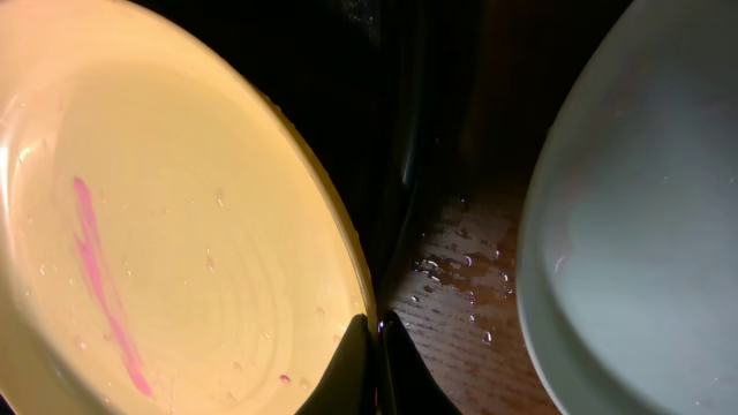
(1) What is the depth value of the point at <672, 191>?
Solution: 9.9 cm
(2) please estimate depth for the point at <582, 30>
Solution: 9.0 cm
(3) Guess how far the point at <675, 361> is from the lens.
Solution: 11.6 cm
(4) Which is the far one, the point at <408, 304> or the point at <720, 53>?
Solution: the point at <408, 304>
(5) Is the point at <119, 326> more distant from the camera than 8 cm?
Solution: yes
